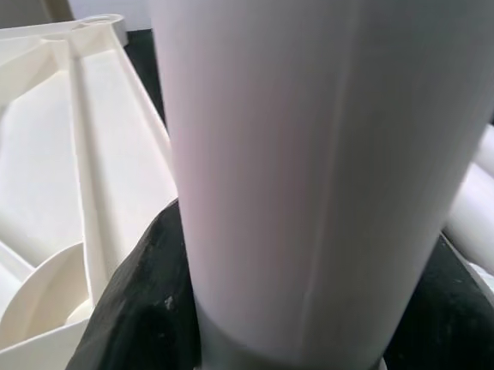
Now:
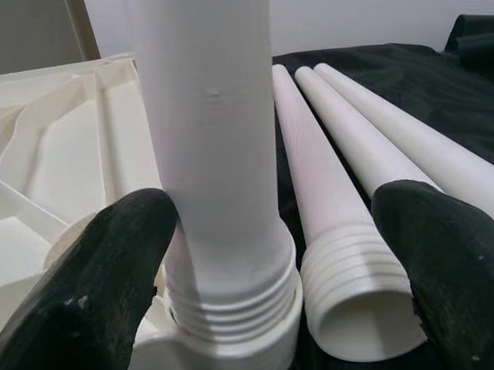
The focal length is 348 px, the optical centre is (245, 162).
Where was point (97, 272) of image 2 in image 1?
on the gripper
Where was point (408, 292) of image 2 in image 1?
out of view
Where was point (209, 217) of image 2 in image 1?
out of view
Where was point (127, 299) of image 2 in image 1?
on the gripper
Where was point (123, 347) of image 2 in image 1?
on the gripper
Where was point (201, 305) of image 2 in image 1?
out of view
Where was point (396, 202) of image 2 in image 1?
on the gripper
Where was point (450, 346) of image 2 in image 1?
on the gripper
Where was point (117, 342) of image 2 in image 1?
on the gripper
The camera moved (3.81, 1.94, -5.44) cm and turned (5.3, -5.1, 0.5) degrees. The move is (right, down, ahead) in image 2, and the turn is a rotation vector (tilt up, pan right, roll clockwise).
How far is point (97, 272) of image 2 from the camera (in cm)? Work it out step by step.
In image 1: it moves with the camera, so can't triangulate
Depth ≈ 6.1 cm
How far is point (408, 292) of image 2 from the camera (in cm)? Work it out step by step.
In image 1: out of view, so can't triangulate
Depth ≈ 10.1 cm
